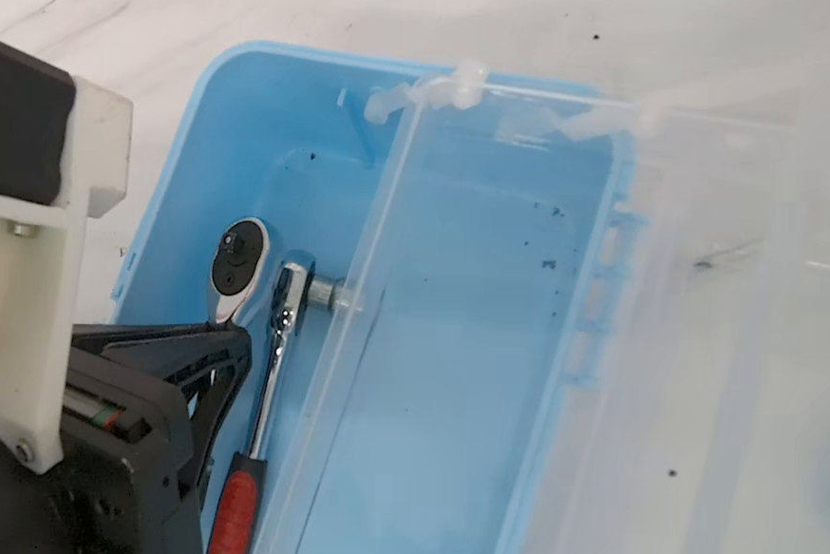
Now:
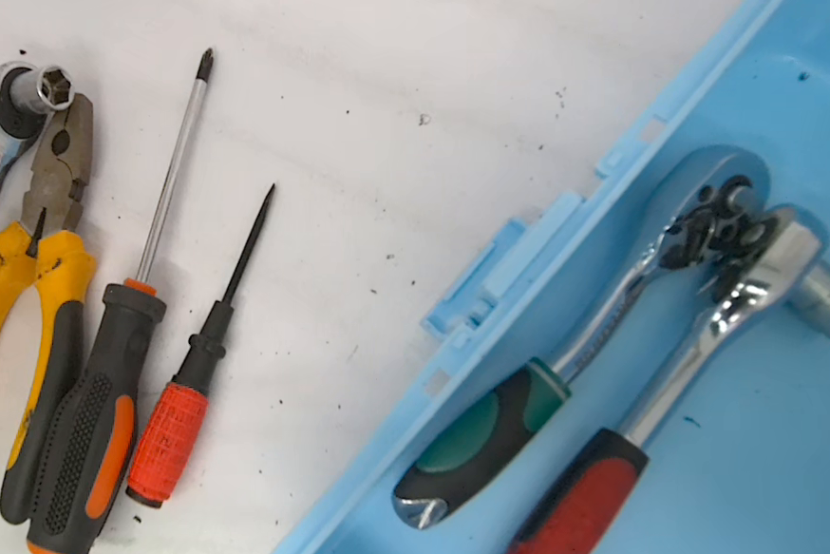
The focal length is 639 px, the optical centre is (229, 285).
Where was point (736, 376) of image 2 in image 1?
[317, 372]
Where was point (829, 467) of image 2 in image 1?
[382, 415]
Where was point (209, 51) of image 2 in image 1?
out of view
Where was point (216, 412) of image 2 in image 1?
hidden
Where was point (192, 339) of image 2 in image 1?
out of view
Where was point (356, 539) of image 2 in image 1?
out of view
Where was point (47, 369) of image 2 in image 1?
out of view
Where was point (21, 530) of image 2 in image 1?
out of view
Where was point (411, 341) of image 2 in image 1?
hidden
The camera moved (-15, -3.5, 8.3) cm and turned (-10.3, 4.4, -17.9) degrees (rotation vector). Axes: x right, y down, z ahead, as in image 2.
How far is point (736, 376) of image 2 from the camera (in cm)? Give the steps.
In image 1: (317, 372)
Lens distortion: small
Corrected for the turn = (317, 372) rotated by (10.3, -4.4, 17.9) degrees = (255, 273)
Parallax in x = 255 - 736 = -481 px
Pixels from centre = 255 - 229 = 26 px
Depth = (focal length * move right - pixels from centre * move ahead) / parallax = (639 * (-15) - 26 * 8.3) / (-481) = (-9585 - 215.8) / (-481) = -9800.8 / (-481) = 20.4 cm
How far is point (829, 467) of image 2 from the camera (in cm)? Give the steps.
In image 1: (382, 415)
Lens distortion: small, but non-square pixels can throw off triangulation
Depth ~ 19.2 cm
